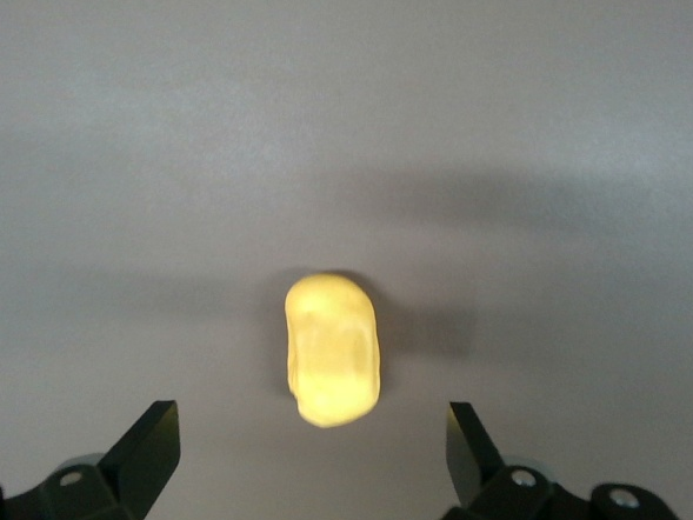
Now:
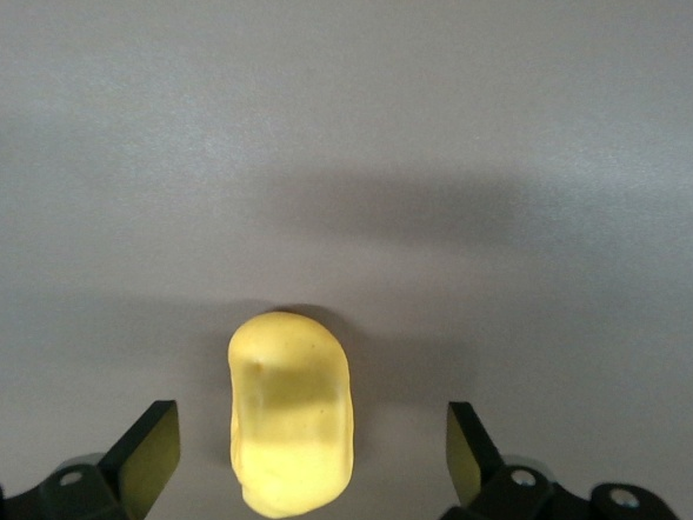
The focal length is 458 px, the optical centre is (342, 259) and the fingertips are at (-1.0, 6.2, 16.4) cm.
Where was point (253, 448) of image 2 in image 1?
[306, 374]
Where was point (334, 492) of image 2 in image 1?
[367, 408]
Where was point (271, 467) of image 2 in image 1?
[320, 384]
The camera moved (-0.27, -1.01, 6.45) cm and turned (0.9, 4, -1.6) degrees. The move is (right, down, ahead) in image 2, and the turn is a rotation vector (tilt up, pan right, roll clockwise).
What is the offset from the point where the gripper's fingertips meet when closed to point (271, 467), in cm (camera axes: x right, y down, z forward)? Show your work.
In image 1: (320, 384)
Lens distortion: small
Corrected for the turn = (320, 384) rotated by (-0.9, -4, 1.6) degrees = (284, 391)
Shift in y = 391 - 467 = -76 px
Pixels from centre = 391 - 259 = 132 px
Depth = (focal length * move down - pixels from centre * move ahead) / shift = (458 * (-1.01) - 132 * 6.45) / (-76) = (-462.58 - 851.4) / (-76) = -1313.98 / (-76) = 17.3 cm
Right of the camera = (x - centre x) * depth / focal length = (271 - 342) * 17.3 / 458 = -2.7 cm
Down from the camera = (y - centre y) * depth / focal length = (467 - 259) * 17.3 / 458 = 7.9 cm
From the fingertips = (right, down, depth) - fingertips = (-2.7, 7.9, 17.3) - (-1.0, 6.2, 16.4) = (-1.7, 1.7, 0.9) cm
Is that point where the fingertips would close? maybe
